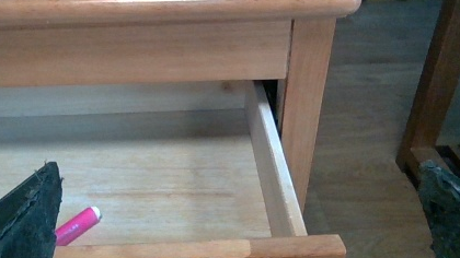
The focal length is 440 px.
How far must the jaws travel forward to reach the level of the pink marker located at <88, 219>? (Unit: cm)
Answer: 20.5 cm ahead.
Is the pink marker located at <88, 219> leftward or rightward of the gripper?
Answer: Left, I think.
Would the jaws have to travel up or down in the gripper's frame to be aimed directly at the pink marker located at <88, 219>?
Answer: Go down.
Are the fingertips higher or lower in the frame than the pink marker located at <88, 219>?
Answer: The fingertips are higher in the frame.
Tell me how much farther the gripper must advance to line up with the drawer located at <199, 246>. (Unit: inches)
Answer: Around 3.7 in to go.
